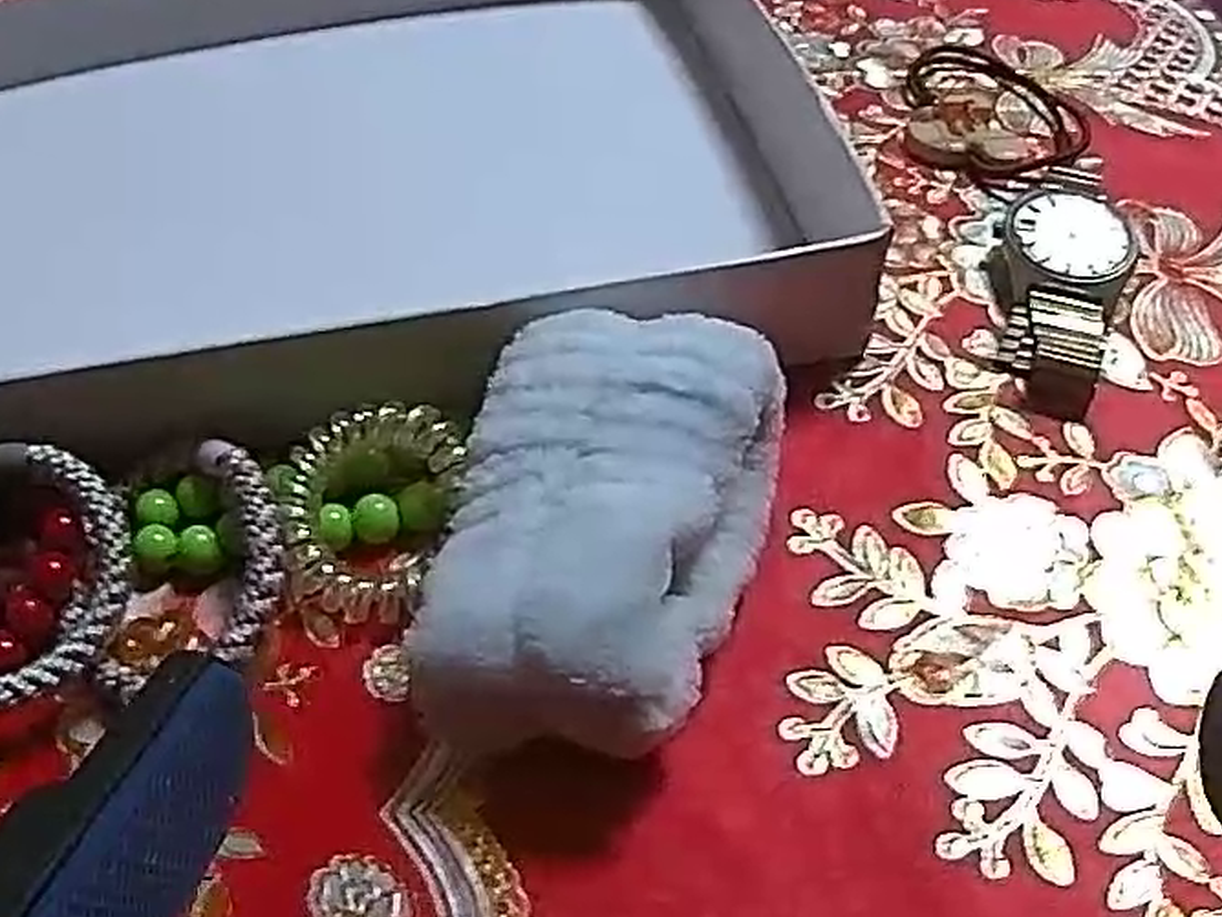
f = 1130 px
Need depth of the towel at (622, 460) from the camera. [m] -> 0.183 metres
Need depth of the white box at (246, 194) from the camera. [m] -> 0.298 metres
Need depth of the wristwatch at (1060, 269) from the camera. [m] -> 0.266 metres
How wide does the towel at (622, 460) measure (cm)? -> 4.9 centimetres
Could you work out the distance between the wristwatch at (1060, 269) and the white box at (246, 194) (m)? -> 0.219 metres
